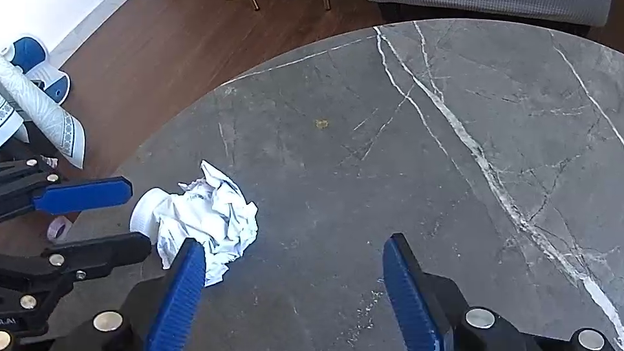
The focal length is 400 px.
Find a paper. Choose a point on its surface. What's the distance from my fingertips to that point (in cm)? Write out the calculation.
Where the fingertips would meet: at (296, 248), depth ≈ 12.9 cm
Paper: at (213, 224), depth ≈ 17.5 cm
Forward = object depth - fingertip depth = 17.5 - 12.9 = 4.6 cm
Right of the fingertips ≈ -3.7 cm
Down from the fingertips ≈ 0.2 cm
Distance = √(forward² + right² + down²) = √(4.6² + (-3.7)² + 0.2²) = 5.9 cm
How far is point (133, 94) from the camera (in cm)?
132.1
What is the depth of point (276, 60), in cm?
28.9
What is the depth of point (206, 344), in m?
0.17
